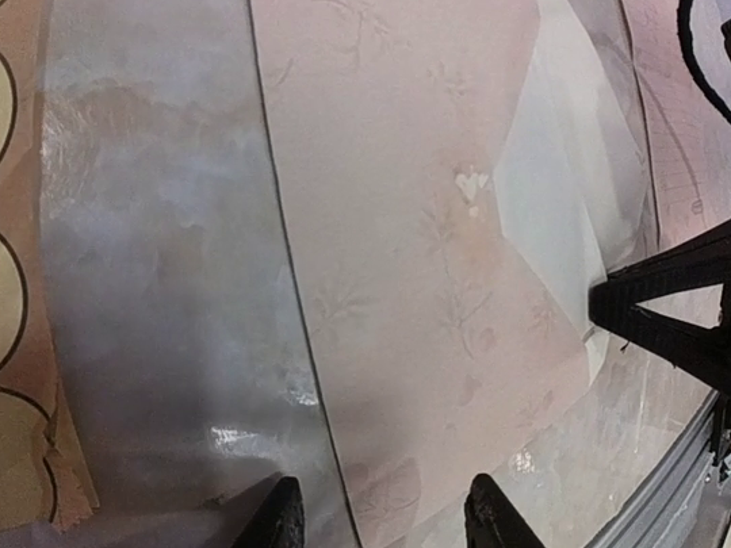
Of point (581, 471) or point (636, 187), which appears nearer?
point (581, 471)

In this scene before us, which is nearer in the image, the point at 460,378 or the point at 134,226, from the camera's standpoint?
the point at 134,226

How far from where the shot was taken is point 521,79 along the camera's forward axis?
0.144 m

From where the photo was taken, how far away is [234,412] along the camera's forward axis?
90mm

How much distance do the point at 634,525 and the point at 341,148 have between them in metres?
0.272

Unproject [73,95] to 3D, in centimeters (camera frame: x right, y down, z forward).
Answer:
(-5.2, -3.1, 7.0)

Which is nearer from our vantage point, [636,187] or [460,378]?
[460,378]

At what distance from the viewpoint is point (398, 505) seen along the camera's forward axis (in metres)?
0.116

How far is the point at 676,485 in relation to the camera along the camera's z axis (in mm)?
276

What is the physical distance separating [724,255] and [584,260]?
5.5cm

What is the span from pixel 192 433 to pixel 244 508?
2.1 centimetres

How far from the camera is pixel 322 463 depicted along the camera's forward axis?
0.337 feet

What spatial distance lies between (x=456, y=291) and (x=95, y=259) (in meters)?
0.089

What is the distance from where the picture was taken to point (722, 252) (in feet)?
0.430

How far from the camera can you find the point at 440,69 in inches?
4.79

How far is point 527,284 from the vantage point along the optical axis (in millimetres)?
146

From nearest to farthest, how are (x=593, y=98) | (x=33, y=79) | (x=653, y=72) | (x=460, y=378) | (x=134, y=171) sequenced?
(x=33, y=79) → (x=134, y=171) → (x=460, y=378) → (x=593, y=98) → (x=653, y=72)

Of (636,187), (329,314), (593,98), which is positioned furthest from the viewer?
(636,187)

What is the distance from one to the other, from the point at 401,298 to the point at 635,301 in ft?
0.327

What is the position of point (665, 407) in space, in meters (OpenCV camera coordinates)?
(0.180, 0.082, 0.242)

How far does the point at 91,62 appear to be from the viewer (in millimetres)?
71

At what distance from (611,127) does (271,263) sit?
16.8 cm

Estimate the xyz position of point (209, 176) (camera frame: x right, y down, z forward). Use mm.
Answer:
(-30, -18, 87)
